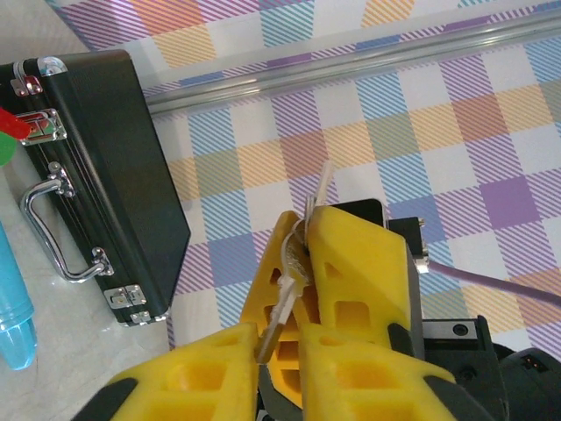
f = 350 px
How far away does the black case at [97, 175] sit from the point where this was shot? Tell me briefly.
32.4 centimeters or so.
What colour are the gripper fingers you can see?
Yellow, with dark grey edges
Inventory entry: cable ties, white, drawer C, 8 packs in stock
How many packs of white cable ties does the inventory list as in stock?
8 packs
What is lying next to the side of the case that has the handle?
A bright blue object is lying next to the handle side of the case.
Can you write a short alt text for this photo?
Yellow robot gripper fingers over a colourful checked cloth, with a small latched case lying nearby.
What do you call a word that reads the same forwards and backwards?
A palindrome
